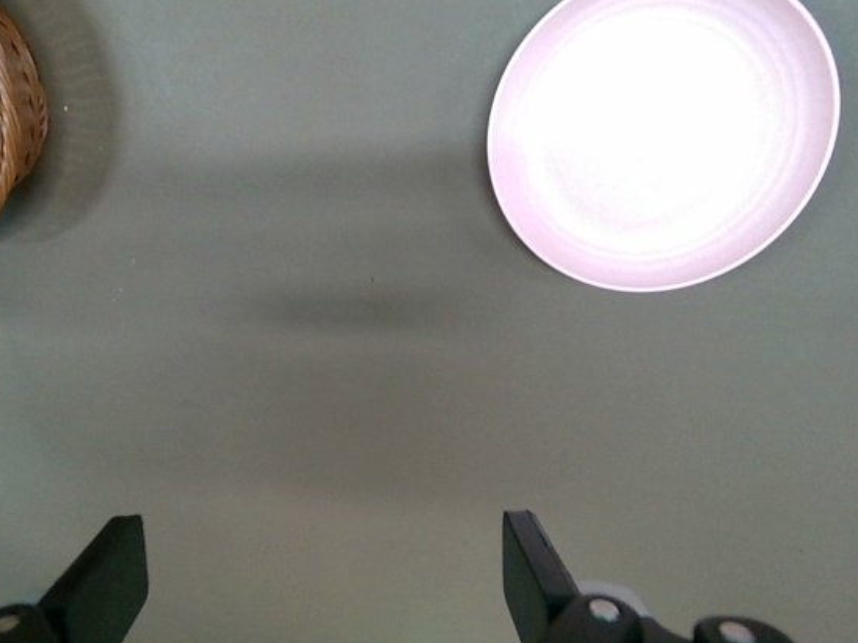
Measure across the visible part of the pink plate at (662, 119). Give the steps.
True span: about 19.8 cm
Opposite edges: (550, 11), (776, 237)
Span in the image = sqrt((776 - 550)^2 + (237 - 11)^2) = 320 px
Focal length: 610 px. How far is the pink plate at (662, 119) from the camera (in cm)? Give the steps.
Distance from the camera = focal length * true span / span in the image = 610 * 19.8 / 320 = 37.7 cm
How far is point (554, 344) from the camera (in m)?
0.449
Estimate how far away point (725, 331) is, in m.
0.415
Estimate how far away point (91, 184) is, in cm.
51.0
